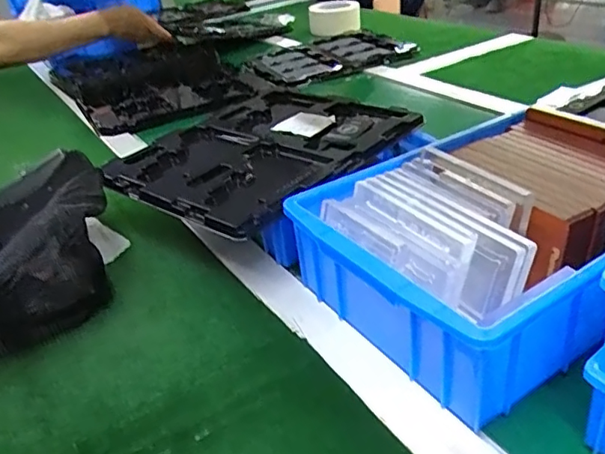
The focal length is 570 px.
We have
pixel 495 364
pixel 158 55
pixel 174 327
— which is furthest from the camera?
pixel 158 55

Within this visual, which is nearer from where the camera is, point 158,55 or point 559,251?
point 559,251

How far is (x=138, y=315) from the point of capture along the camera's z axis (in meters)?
0.463

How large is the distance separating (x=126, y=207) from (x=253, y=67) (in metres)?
0.577

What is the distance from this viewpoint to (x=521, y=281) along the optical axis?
1.208 feet

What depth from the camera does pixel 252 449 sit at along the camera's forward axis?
0.339m

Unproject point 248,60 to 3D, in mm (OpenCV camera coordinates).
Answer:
(-106, -330, 1119)

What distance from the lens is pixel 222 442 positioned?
0.345m

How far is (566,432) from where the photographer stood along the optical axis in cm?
39.6

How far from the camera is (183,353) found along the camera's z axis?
410 mm

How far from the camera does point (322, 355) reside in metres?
0.412

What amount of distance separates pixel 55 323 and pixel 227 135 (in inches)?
10.78

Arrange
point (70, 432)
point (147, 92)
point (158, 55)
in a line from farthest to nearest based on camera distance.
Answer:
point (158, 55) → point (147, 92) → point (70, 432)

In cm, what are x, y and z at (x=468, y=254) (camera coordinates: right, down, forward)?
(11.0, 1.8, 37.4)

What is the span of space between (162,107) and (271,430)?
740 millimetres

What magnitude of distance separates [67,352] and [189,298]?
10.1 centimetres

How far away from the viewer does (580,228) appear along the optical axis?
402mm

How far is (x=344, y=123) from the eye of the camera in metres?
0.590

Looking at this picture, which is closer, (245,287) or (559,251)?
(559,251)

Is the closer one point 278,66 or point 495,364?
point 495,364

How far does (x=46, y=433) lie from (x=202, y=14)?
1.555 metres

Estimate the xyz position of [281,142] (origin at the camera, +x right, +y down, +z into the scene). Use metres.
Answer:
(-0.022, -0.086, 0.579)

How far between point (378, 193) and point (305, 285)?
10.3cm
